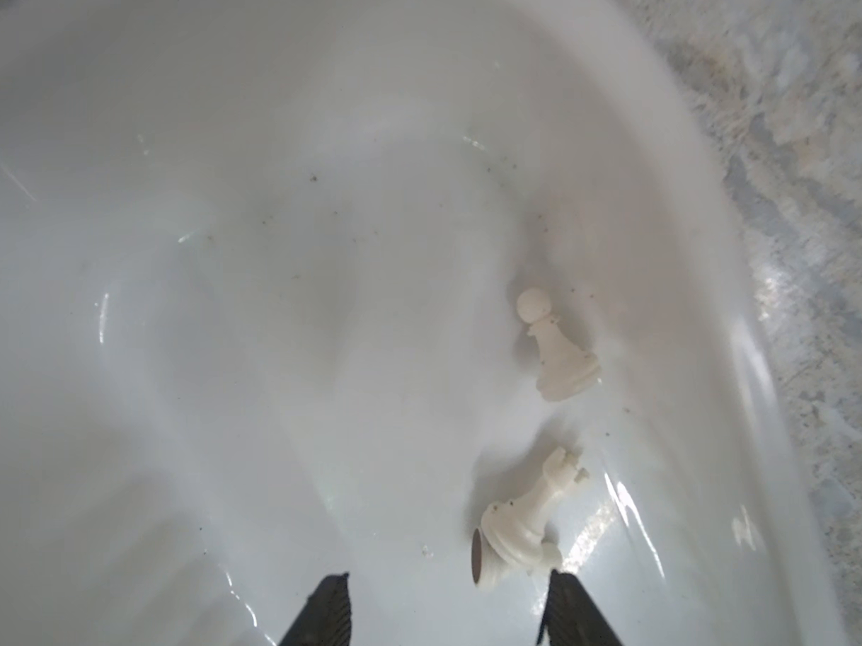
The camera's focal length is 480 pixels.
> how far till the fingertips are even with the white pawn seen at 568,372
3.4 centimeters
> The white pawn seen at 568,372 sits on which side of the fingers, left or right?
Right
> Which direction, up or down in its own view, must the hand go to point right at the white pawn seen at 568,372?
Up
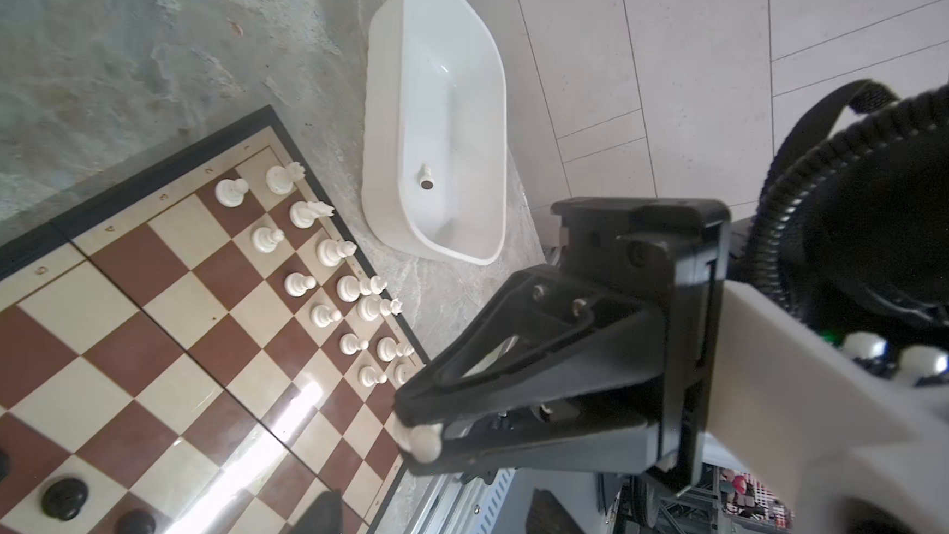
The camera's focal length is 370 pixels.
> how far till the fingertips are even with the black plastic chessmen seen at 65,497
5.5 centimeters
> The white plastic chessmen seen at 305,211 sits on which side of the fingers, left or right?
Left
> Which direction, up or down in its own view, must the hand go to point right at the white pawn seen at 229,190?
Up
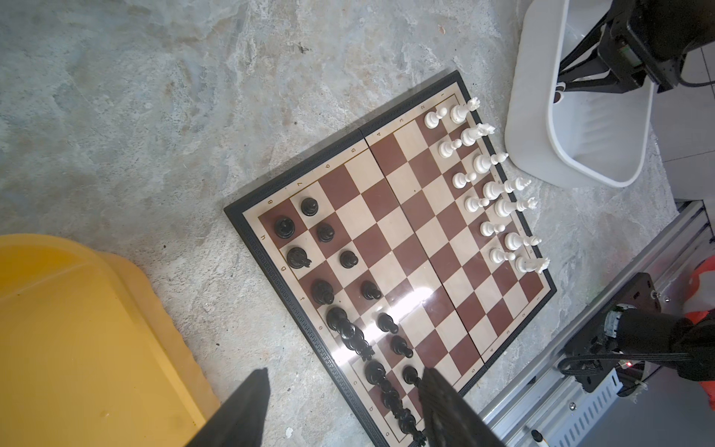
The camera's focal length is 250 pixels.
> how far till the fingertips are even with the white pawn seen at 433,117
22.9 centimeters
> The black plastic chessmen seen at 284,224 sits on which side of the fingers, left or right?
Left
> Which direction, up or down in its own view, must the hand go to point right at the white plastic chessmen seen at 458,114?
Up
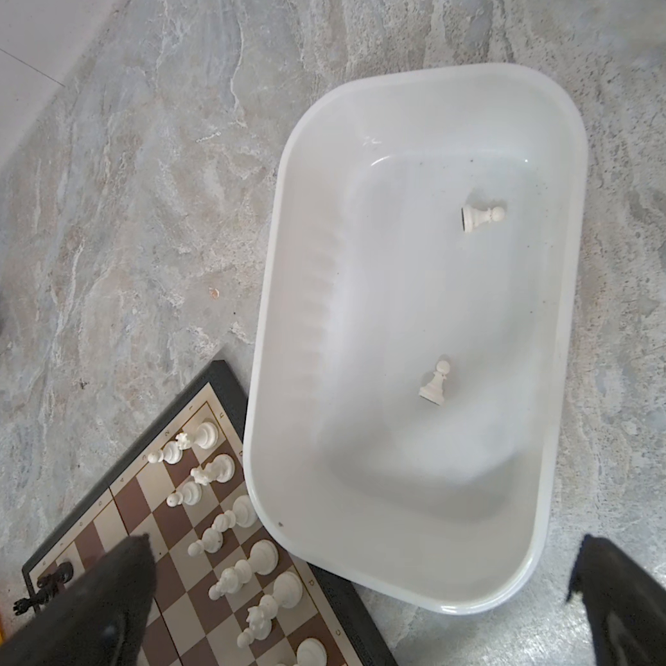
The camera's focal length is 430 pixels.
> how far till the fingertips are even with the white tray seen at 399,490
13.9 centimeters
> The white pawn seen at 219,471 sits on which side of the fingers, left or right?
Left
